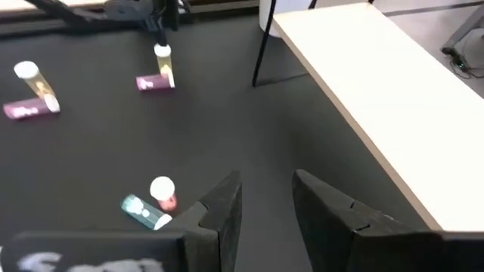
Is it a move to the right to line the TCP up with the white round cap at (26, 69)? no
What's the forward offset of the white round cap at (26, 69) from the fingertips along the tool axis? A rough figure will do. 11in ahead.
